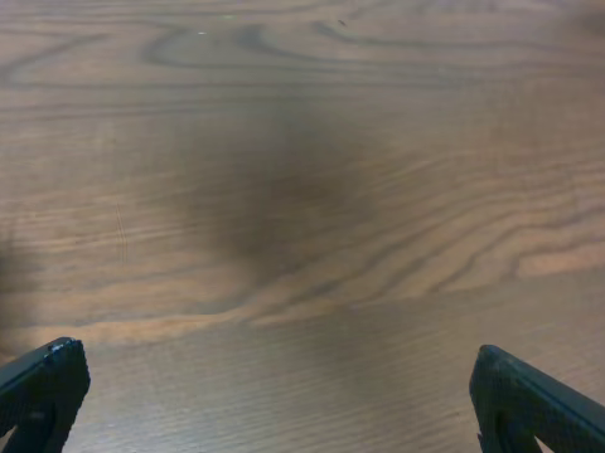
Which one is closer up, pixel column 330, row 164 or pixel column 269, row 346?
pixel column 269, row 346

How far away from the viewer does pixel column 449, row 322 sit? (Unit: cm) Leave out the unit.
32.7

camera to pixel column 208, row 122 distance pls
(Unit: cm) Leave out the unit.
35.6

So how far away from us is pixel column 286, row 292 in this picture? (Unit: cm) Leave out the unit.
31.4

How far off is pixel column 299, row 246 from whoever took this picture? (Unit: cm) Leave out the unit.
32.9

